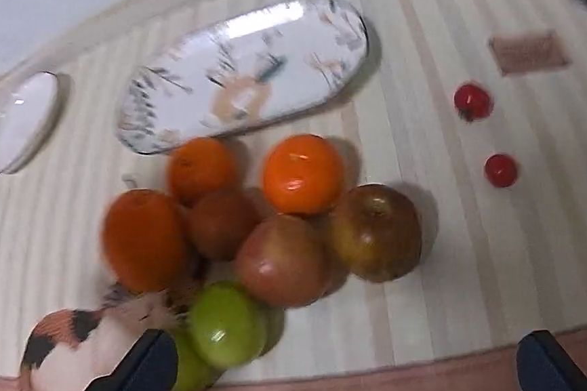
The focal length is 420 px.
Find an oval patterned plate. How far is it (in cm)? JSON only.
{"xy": [260, 67], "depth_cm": 40.5}
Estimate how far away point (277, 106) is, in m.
0.38
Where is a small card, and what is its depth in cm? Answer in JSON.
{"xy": [531, 52], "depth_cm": 35.6}
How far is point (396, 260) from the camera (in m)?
0.27
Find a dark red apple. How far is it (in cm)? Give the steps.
Location: (373, 220)
Endpoints: (375, 184), (375, 282)
Span in pixels = 282 - 184 = 98 px
Real span: about 6.4 cm
Depth = focal length * real span / span in pixels = 420 * 6.4 / 98 = 27.4 cm
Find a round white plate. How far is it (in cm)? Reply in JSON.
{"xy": [23, 122], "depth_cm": 49.1}
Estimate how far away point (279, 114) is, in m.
0.36
